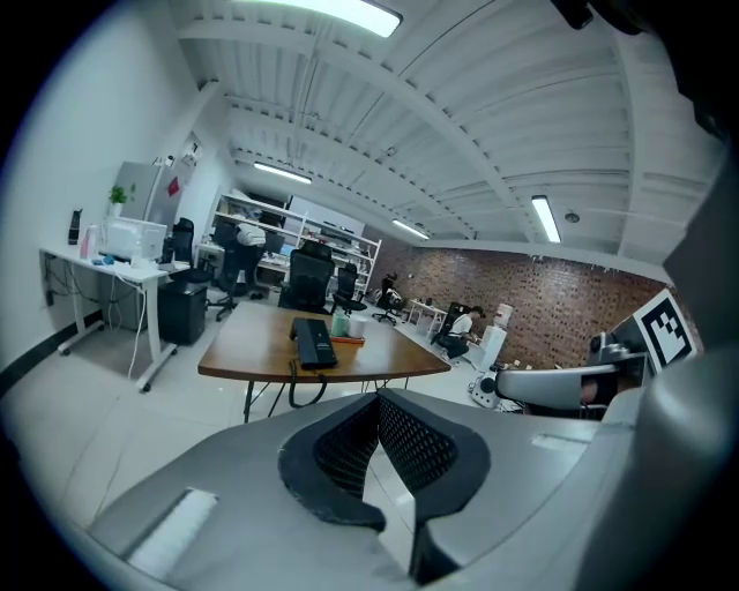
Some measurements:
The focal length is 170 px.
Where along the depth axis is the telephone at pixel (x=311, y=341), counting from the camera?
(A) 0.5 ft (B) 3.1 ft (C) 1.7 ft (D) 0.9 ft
(C) 1.7 ft
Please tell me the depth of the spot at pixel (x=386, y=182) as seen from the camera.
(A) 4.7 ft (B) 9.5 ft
(B) 9.5 ft
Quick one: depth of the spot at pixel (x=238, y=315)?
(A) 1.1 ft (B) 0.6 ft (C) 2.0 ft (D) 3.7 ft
(C) 2.0 ft
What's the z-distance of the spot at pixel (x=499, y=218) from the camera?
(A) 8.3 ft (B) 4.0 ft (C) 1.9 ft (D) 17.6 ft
(A) 8.3 ft
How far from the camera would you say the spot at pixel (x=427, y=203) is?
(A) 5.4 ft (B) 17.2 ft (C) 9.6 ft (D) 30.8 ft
(C) 9.6 ft
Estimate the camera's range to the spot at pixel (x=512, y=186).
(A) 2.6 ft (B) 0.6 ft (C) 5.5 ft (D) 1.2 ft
(C) 5.5 ft
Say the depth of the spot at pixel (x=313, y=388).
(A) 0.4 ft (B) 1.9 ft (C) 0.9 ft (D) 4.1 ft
(D) 4.1 ft
